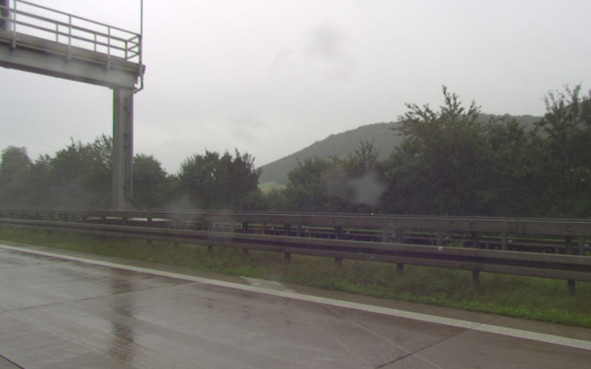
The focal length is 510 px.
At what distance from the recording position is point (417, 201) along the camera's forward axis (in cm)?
3516

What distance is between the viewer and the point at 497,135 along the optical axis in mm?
34243

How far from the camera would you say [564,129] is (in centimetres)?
2776

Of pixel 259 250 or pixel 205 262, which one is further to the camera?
pixel 205 262

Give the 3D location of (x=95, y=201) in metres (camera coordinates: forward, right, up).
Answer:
(68.07, -26.15, -2.16)

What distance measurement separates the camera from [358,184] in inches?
1531

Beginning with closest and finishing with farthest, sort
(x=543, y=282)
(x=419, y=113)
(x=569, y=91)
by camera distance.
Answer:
1. (x=543, y=282)
2. (x=569, y=91)
3. (x=419, y=113)

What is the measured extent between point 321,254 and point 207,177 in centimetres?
4417

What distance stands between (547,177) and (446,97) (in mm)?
7671

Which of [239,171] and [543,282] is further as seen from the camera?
[239,171]

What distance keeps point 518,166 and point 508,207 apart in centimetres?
311

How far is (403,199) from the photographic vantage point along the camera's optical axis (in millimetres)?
36154

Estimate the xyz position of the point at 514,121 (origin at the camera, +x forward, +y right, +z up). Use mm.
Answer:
(32906, 14387, 4052)

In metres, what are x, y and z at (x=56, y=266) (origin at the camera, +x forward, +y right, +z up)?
(11.76, -5.39, -1.80)

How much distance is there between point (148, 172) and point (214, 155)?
10869mm

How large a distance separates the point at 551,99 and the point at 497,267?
87.0 ft

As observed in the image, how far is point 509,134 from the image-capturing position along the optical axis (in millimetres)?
32118

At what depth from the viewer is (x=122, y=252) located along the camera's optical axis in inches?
530

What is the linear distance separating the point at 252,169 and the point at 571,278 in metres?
42.8

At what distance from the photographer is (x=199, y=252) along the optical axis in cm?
1192

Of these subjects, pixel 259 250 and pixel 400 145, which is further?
pixel 400 145

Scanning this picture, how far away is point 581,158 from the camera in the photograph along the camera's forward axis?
28.1 m

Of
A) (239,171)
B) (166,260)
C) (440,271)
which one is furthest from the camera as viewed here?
(239,171)
